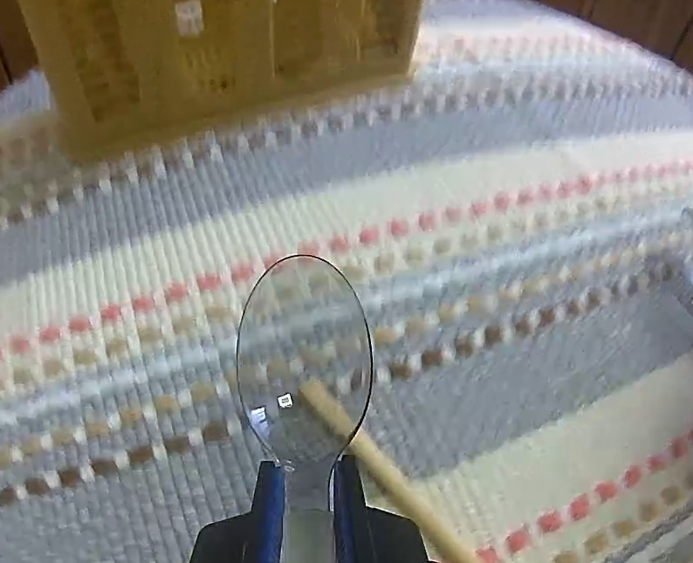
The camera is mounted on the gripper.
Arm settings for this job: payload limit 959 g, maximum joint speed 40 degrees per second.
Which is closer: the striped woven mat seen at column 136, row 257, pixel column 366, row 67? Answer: the striped woven mat seen at column 136, row 257
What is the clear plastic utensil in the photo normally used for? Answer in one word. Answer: Eating
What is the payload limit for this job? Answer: 959 g
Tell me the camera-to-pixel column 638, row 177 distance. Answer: 25.2 cm
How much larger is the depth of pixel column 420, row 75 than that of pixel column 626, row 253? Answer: 5.9 cm
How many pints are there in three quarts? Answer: Six pints
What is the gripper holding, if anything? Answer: A clear plastic spoon
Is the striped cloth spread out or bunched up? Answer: Spread out
